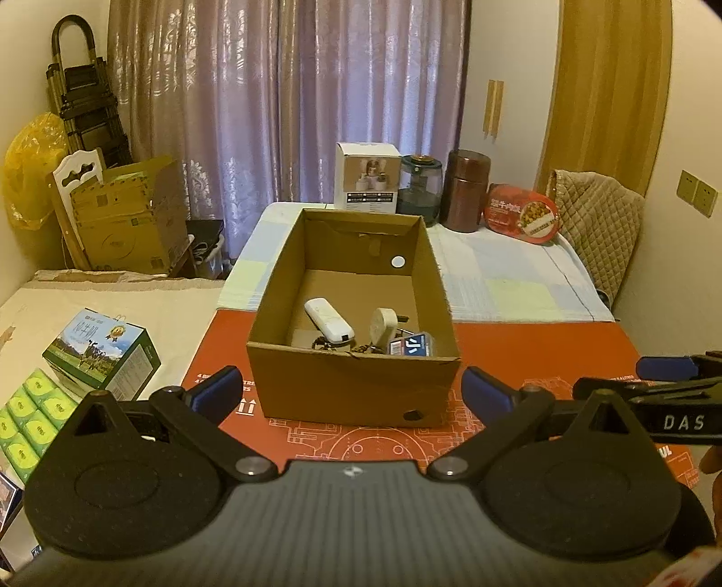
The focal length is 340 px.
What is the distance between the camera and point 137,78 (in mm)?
1265

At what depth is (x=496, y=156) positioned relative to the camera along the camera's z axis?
3.596ft

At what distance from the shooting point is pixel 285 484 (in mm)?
55

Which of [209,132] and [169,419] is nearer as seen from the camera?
[169,419]

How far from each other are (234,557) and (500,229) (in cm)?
88.9

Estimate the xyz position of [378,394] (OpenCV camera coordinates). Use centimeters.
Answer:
(2.6, 11.1, 33.7)

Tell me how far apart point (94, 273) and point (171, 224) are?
1.235ft

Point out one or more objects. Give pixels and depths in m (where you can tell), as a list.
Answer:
- red printed sheet (542, 352): 0.486 m
- dark chain (326, 346)
- brown canister (464, 190): 0.752 m
- white carton (366, 183): 0.726 m
- purple curtain (289, 104): 1.360 m
- pastel checked cloth (506, 279): 0.648 m

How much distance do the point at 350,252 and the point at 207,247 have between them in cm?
119.6

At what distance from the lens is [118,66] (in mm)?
1212

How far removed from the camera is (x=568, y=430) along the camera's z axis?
63 millimetres

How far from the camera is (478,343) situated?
1.650 feet

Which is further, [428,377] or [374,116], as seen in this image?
[374,116]

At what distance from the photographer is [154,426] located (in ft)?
0.260

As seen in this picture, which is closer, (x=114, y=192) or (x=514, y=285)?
(x=514, y=285)

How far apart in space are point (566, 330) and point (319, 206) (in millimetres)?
666

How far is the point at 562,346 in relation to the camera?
0.494 metres

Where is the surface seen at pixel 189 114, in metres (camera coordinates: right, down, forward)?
(-0.828, -0.873, 1.404)
